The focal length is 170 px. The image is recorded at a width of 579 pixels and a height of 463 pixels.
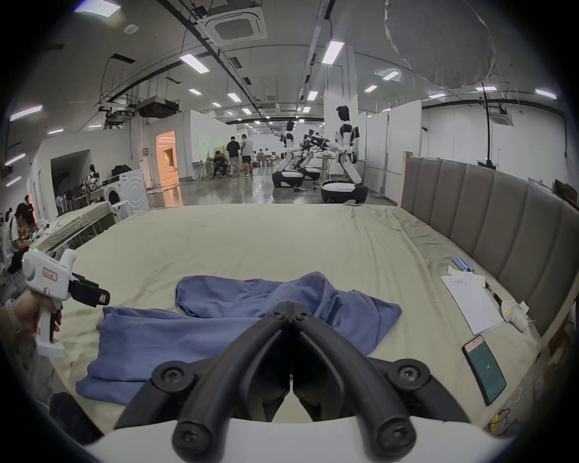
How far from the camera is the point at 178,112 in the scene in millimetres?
5044

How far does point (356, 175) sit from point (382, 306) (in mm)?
2501

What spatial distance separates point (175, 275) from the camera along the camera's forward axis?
39.3cm

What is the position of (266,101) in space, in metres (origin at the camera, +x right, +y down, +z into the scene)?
(-1.145, -6.491, 6.884)

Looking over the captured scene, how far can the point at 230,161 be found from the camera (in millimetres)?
6345

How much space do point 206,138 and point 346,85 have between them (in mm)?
6344

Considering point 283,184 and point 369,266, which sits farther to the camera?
point 283,184

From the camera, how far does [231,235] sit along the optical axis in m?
0.628

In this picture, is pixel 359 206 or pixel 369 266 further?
pixel 359 206

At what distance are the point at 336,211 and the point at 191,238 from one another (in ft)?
2.341

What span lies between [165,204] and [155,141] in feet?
16.626

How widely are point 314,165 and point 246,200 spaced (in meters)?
2.967

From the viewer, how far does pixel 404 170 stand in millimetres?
897

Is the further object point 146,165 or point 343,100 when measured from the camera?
point 146,165

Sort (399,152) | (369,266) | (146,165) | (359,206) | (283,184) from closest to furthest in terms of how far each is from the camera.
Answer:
1. (369,266)
2. (359,206)
3. (399,152)
4. (283,184)
5. (146,165)

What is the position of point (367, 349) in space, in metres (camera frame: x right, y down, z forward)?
(0.127, 0.192, 0.219)

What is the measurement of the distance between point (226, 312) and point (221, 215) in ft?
2.132

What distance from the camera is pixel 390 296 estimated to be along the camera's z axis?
33.0 cm

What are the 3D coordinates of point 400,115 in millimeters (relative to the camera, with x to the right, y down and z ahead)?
(1869, -1955, 2038)

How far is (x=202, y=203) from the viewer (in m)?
3.057

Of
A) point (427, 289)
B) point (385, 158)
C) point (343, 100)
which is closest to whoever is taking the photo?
point (427, 289)

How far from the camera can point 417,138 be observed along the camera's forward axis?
178.6 centimetres

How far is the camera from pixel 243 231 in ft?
2.176
